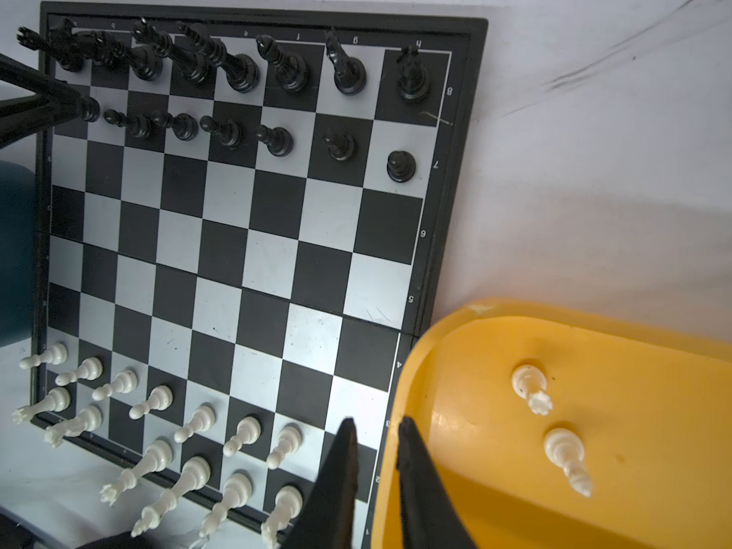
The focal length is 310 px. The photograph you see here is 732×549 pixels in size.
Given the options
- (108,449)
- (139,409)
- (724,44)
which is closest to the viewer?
(724,44)

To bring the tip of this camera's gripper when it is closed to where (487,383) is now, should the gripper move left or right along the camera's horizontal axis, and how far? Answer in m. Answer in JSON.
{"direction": "right", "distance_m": 0.072}

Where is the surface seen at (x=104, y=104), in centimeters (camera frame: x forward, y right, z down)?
(21.9, -18.6, -11.4)

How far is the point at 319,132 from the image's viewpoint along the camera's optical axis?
17.8 centimetres

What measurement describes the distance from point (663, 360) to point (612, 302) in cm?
3.6

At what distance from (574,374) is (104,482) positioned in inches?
15.63

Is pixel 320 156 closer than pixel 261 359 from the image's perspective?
Yes

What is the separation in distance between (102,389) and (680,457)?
355 millimetres

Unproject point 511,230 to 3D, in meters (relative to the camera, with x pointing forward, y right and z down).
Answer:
(0.174, 0.084, -0.024)

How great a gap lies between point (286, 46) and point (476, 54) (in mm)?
109

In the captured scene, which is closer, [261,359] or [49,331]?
[261,359]

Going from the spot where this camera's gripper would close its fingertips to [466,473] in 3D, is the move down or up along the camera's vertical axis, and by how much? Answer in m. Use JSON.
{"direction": "down", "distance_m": 0.071}

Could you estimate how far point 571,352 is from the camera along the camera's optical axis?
171 mm

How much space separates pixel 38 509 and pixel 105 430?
6.88 inches

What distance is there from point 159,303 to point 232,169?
0.352ft

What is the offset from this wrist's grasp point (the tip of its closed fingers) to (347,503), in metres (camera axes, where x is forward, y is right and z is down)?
(-0.029, -0.006, -0.001)

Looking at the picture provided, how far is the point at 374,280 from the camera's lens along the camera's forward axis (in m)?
0.180

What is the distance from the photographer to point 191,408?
0.228 meters

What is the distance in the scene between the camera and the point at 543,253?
171 mm

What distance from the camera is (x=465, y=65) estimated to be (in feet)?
0.497

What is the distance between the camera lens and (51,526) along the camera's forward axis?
1.069 feet

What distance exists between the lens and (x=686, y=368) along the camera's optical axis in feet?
0.514

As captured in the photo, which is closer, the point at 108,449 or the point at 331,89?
the point at 331,89

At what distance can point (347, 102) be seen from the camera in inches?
6.74

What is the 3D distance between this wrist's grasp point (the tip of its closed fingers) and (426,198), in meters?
0.115

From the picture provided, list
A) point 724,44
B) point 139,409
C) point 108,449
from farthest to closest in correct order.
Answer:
point 108,449, point 139,409, point 724,44

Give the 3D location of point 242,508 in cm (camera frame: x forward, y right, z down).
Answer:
(22.8, -8.7, 15.5)
